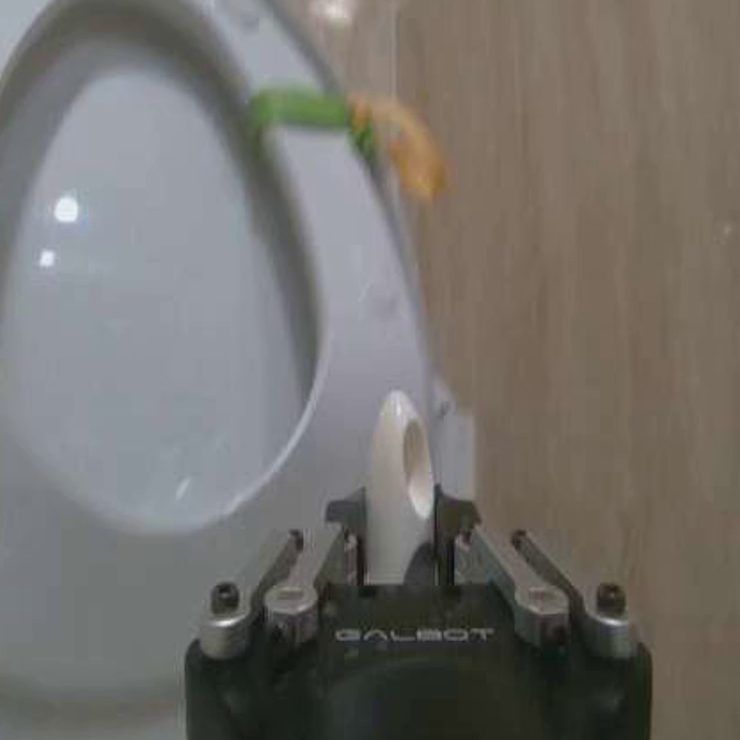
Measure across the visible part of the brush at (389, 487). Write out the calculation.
Real span ~ 2.2 cm
Edge pixels: (366, 487), (433, 489)
Span in pixels = sqrt((433 - 366)**2 + (489 - 487)**2) = 67 px
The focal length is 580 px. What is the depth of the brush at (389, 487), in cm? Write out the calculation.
Distance from the camera = focal length * real span / span in pixels = 580 * 2.2 / 67 = 19.0 cm
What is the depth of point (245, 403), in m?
0.407
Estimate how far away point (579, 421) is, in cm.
66.5
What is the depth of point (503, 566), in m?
0.141
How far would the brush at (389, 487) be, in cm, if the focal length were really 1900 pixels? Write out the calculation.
Distance from the camera = focal length * real span / span in pixels = 1900 * 2.2 / 67 = 62.4 cm
